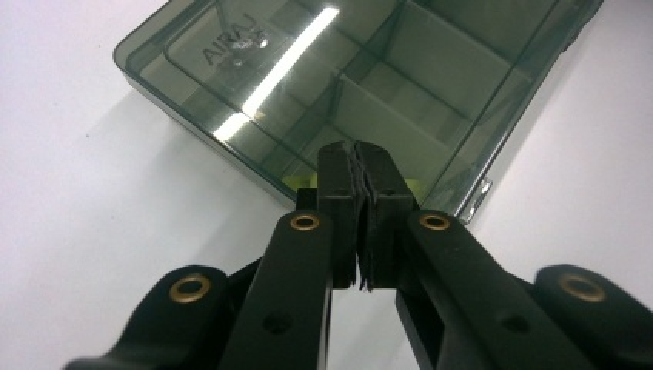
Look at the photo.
What's the depth of the box seen at (399, 70) in this frame, in cm?
Approximately 17.7 centimetres.
What's the depth of the point at (576, 137) in this frame, in cm?
Approximately 18.1 centimetres.
What's the depth of the point at (342, 332) in this frame, in cm?
Approximately 14.4 centimetres.
What's the depth of the point at (496, 179) in this frame, in cm?
Approximately 17.0 centimetres.
What's the depth of the point at (553, 147) in this frame, in cm?
Approximately 17.8 centimetres.
What's the depth of the point at (122, 258) in this frame, in cm?
Approximately 14.4 centimetres.
In this picture, how far from the camera is the point at (48, 131), in cm?
Approximately 15.7 centimetres.
